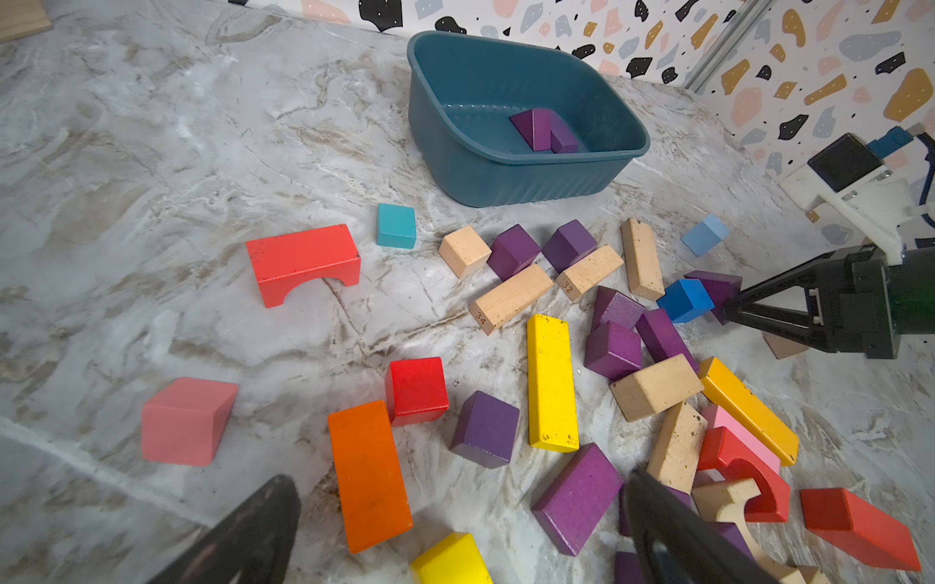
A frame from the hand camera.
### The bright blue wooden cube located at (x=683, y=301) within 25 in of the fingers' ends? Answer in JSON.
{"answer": true}

